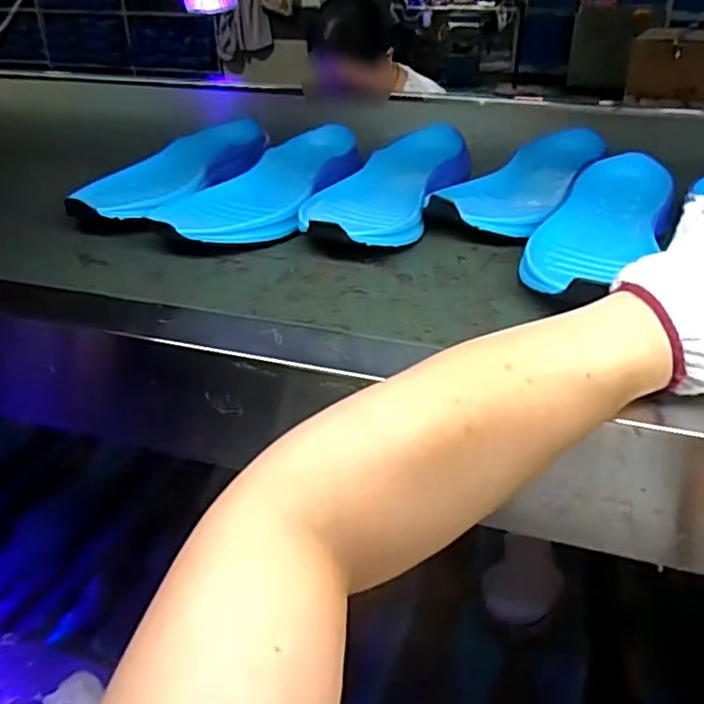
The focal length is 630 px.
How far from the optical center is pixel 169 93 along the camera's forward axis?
1.247 meters

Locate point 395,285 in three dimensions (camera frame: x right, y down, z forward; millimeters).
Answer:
(31, -48, 448)

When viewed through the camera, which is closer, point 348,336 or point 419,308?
point 348,336

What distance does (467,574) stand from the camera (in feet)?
2.247

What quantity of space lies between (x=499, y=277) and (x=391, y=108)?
0.958m

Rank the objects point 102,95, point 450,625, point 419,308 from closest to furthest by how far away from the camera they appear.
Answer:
point 419,308, point 450,625, point 102,95

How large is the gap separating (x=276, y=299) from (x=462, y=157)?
0.273 metres

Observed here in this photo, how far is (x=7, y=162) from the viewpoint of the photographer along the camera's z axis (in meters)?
1.068

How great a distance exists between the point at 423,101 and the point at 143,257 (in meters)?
0.976

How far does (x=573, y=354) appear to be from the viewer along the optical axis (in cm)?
29.2

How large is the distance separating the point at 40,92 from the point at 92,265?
0.866m

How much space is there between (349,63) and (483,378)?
3.663 feet

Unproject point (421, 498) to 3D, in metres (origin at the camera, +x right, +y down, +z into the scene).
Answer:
(0.028, 0.059, 0.256)

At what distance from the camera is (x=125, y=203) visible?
504mm

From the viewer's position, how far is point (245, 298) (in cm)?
42.4

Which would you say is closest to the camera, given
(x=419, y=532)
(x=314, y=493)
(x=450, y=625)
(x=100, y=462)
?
(x=314, y=493)

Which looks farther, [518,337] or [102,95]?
[102,95]

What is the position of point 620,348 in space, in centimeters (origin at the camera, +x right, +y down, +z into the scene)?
(12.8, -0.2, 29.8)

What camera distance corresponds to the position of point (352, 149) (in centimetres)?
60.0

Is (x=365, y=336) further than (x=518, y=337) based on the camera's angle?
Yes

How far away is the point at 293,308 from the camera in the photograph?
0.415 metres

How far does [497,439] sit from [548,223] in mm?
260

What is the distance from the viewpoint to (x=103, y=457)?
82.2 centimetres
